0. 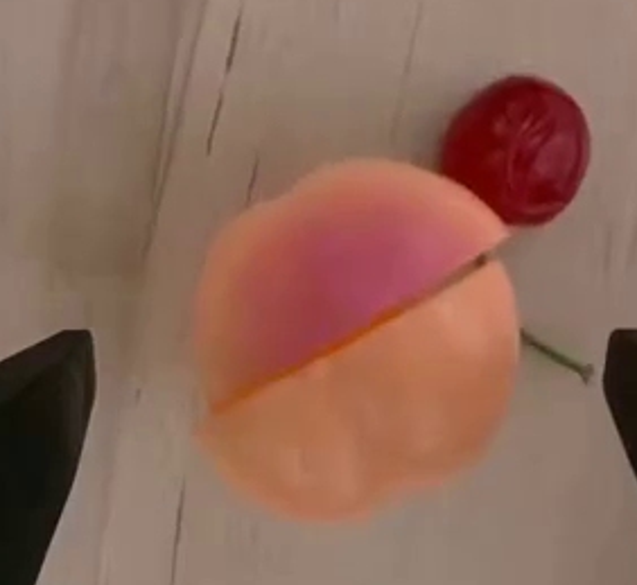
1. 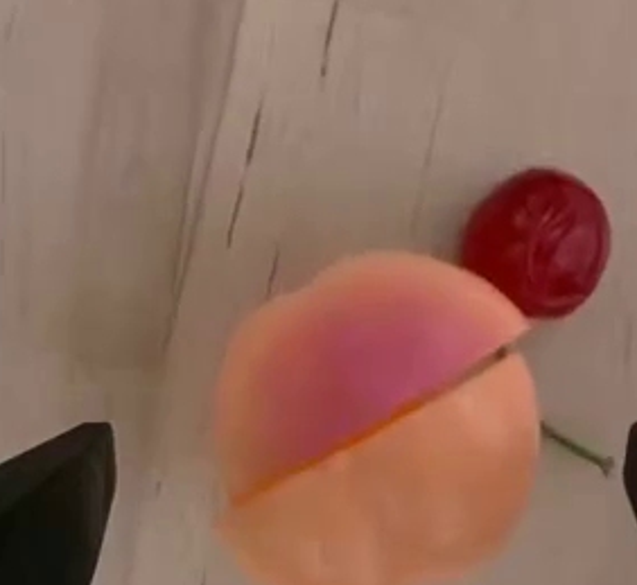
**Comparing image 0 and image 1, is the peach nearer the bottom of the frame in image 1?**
Yes

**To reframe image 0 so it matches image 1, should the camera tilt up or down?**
Up

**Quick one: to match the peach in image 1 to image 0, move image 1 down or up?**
Up

